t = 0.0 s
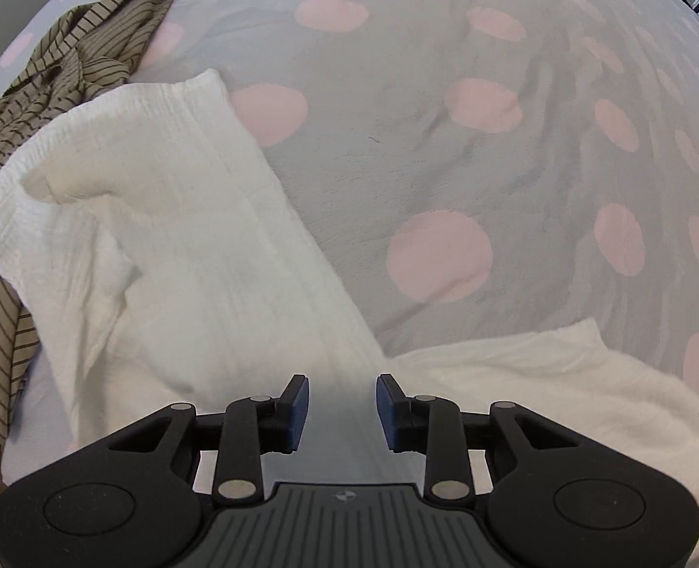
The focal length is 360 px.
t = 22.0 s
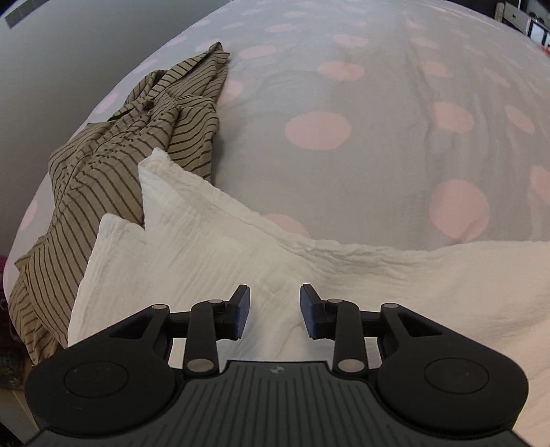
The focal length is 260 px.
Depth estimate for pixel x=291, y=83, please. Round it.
33 cm
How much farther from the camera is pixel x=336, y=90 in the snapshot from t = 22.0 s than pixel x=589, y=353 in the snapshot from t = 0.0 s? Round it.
9 cm
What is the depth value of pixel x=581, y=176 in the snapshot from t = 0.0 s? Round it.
28 cm
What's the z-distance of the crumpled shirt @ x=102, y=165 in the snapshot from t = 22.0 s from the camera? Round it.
23 cm
